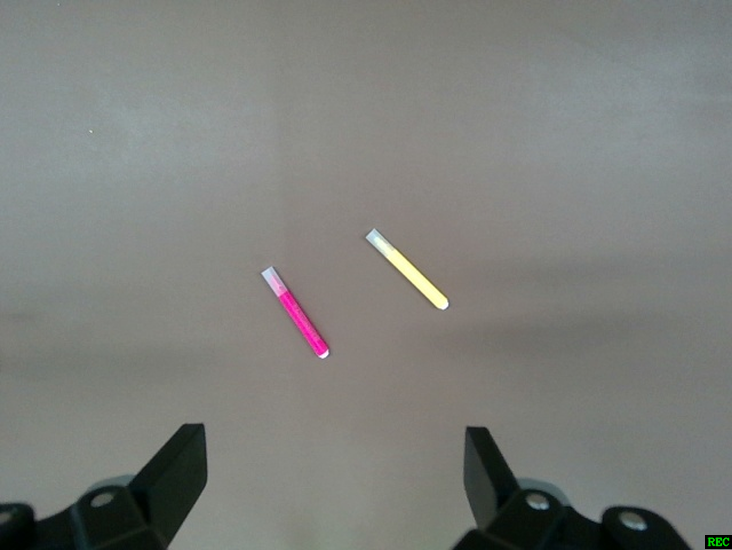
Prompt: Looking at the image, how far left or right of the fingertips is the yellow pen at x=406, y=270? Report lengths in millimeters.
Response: right: 60mm

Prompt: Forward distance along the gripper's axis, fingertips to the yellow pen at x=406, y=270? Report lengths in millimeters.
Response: 381mm

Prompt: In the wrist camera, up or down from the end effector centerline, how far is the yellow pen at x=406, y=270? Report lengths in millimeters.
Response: up: 23mm

